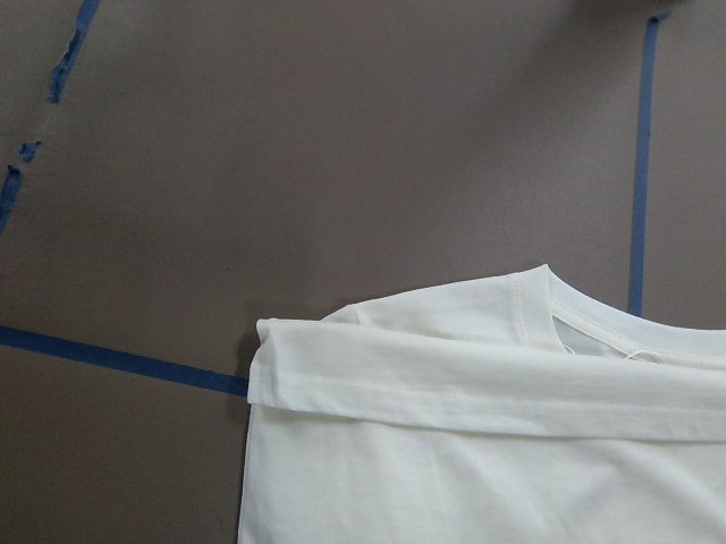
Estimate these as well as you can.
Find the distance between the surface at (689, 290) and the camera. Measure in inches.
14.1 inches

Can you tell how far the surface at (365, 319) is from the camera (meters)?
0.318 meters

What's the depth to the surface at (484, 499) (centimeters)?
29.9 centimeters

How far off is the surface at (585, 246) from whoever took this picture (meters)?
0.354 meters

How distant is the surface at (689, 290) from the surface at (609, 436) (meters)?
0.120 meters

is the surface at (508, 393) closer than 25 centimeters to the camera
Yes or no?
no

